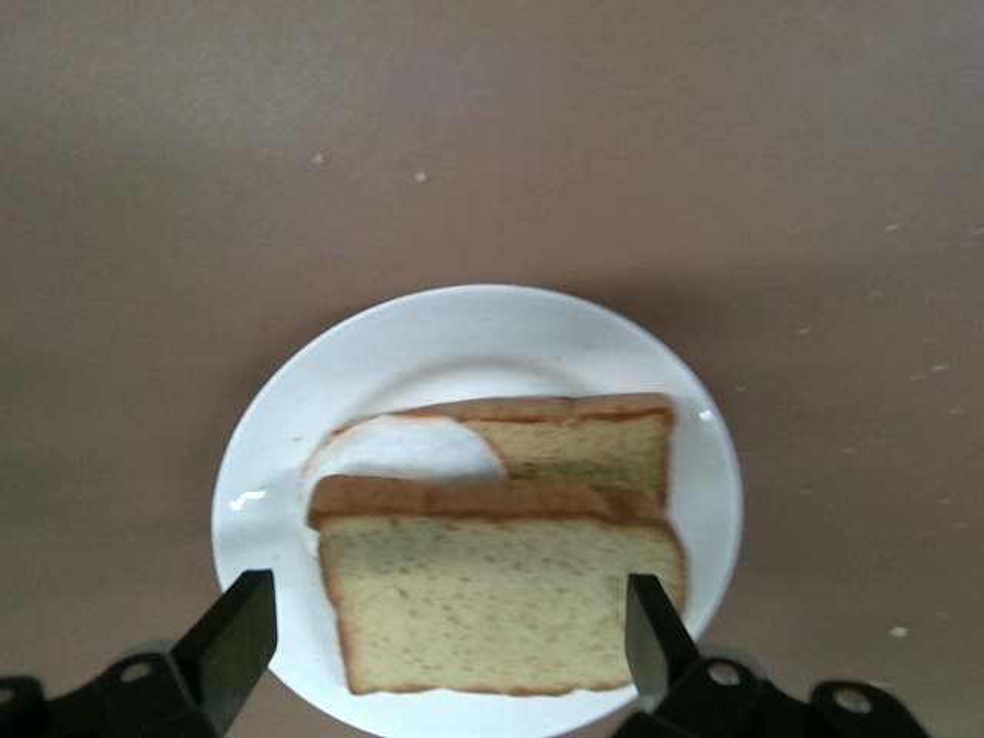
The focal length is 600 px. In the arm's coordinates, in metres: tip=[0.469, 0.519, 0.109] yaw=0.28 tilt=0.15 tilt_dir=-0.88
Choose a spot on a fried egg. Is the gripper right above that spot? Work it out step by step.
Fried egg: at (409, 449)
Spot straight below the gripper: (454, 477)
Offset right in the image ≈ -0.018 m
Offset up in the image ≈ 0.007 m
Image right, in the arm's axes = (cos(yaw), sin(yaw)) = (cos(0.28), sin(0.28)) = (0.961, 0.276)
Image up, in the arm's axes = (-sin(yaw), cos(yaw)) = (-0.276, 0.961)
Move = offset right × image right + offset up × image up = -0.018 × (0.961, 0.276) + 0.007 × (-0.276, 0.961) = (-0.019, 0.002) m
Target = tip + move = (0.469, 0.519) + (-0.019, 0.002) = (0.450, 0.521) m
Distance to move = √((-0.019)² + 0.002²) = 0.019 m
Lined up (within 0.02 m)? 0.019 < 0.02, so yes
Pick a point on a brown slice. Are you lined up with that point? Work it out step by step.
Brown slice: at (592, 446)
Spot straight below the gripper: (454, 477)
Offset right in the image ≈ 0.056 m
Offset up in the image ≈ 0.008 m
Image right, in the arm's axes = (cos(yaw), sin(yaw)) = (cos(0.28), sin(0.28)) = (0.961, 0.276)
Image up, in the arm's axes = (-sin(yaw), cos(yaw)) = (-0.276, 0.961)
Move = offset right × image right + offset up × image up = 0.056 × (0.961, 0.276) + 0.008 × (-0.276, 0.961) = (0.052, 0.023) m
Target = tip + move = (0.469, 0.519) + (0.052, 0.023) = (0.521, 0.542) m
Distance to move = √(0.052² + 0.023²) = 0.057 m
Lined up (within 0.02 m)? 0.057 ≥ 0.02, so no
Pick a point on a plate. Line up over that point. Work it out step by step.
Plate: at (462, 331)
Spot straight below the gripper: (454, 477)
Offset right in the image ≈ 0.004 m
Offset up in the image ≈ 0.055 m
Image right, in the arm's axes = (cos(yaw), sin(yaw)) = (cos(0.28), sin(0.28)) = (0.961, 0.276)
Image up, in the arm's axes = (-sin(yaw), cos(yaw)) = (-0.276, 0.961)
Move = offset right × image right + offset up × image up = 0.004 × (0.961, 0.276) + 0.055 × (-0.276, 0.961) = (-0.011, 0.054) m
Target = tip + move = (0.469, 0.519) + (-0.011, 0.054) = (0.458, 0.573) m
Distance to move = √((-0.011)² + 0.054²) = 0.055 m
Lined up before the move (within 0.02 m)? 0.055 ≥ 0.02, so no
